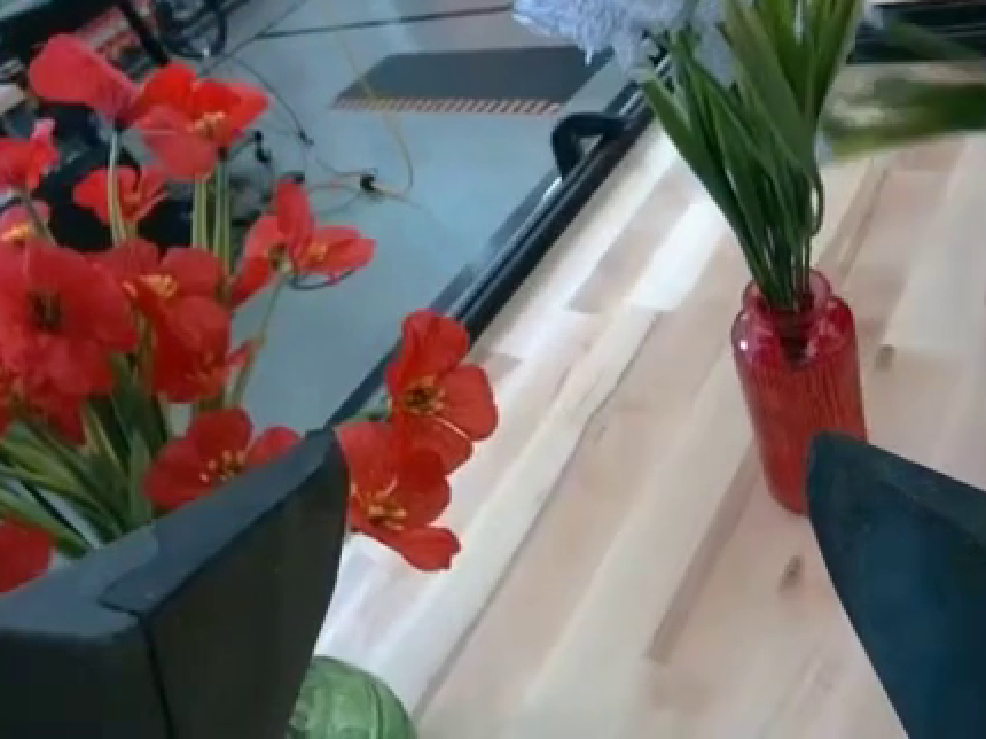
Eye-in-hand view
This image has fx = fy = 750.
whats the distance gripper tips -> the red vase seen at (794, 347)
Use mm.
225 mm.

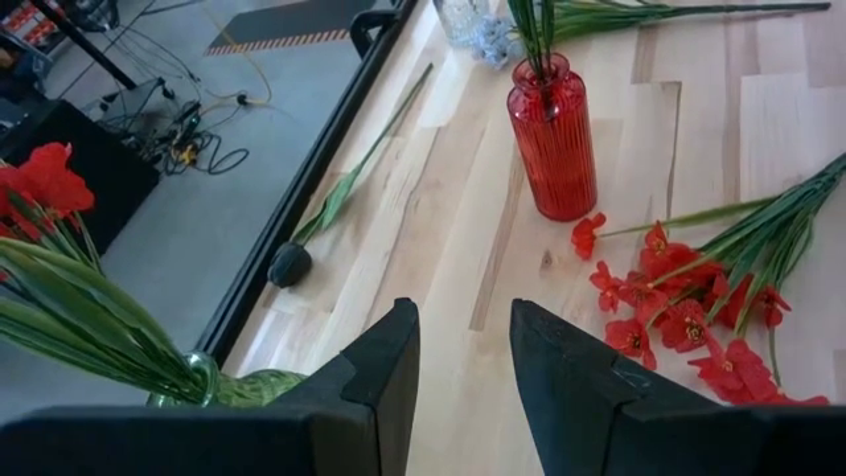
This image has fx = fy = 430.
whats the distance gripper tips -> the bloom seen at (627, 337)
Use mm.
179 mm.

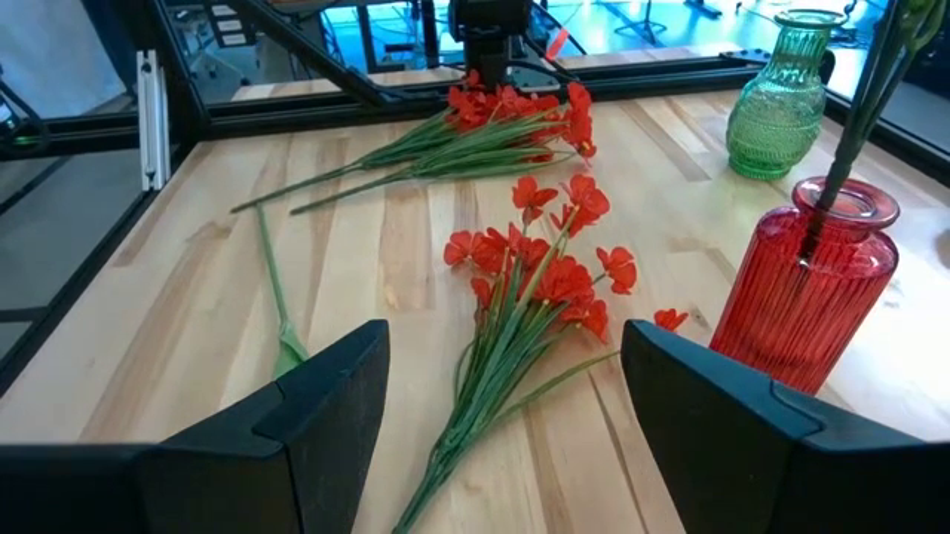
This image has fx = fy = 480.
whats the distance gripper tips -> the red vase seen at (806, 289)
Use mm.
151 mm.

